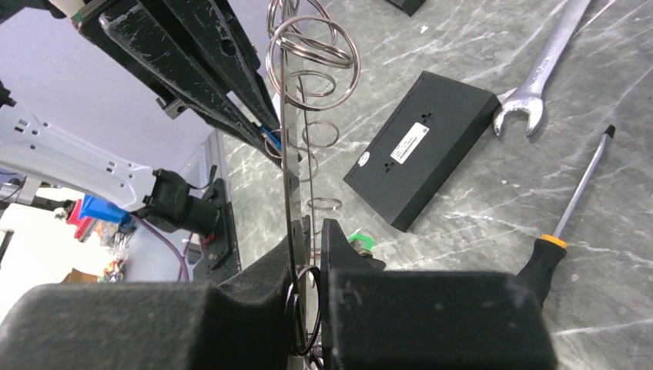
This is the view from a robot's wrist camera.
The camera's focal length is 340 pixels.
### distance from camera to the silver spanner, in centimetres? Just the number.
30.3

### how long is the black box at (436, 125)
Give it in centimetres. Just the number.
15.6

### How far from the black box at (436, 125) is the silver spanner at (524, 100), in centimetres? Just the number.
8.1

